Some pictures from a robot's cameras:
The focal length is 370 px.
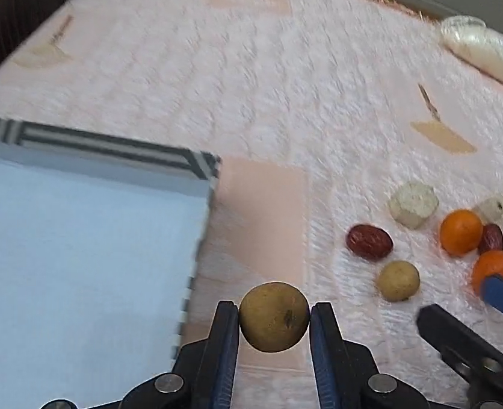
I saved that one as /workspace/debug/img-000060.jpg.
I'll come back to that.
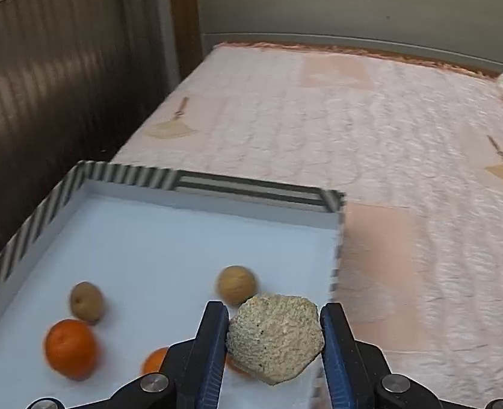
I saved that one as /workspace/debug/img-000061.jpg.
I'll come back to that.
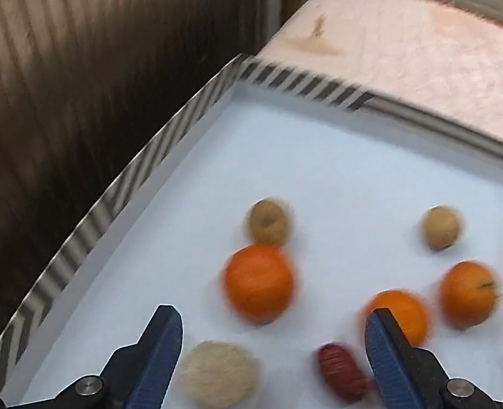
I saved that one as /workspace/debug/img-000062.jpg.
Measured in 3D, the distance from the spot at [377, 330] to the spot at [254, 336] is 73 millimetres.
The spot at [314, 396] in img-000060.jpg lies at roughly 160 millimetres from the camera.
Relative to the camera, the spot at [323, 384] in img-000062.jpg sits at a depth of 145 millimetres.
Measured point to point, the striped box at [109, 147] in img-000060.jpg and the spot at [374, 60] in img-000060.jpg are 302 millimetres apart.
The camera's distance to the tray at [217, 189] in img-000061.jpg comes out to 275 millimetres.
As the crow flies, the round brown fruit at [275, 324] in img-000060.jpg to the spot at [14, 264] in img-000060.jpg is 151 millimetres.
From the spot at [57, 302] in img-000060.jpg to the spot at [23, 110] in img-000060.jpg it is 166 millimetres.
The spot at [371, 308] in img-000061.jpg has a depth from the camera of 216 millimetres.
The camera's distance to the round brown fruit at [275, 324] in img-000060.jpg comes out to 108 millimetres.
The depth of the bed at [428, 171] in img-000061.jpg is 325 millimetres.
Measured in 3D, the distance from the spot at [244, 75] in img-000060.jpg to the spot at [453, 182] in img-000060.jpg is 196 millimetres.
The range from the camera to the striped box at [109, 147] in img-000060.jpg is 196 millimetres.
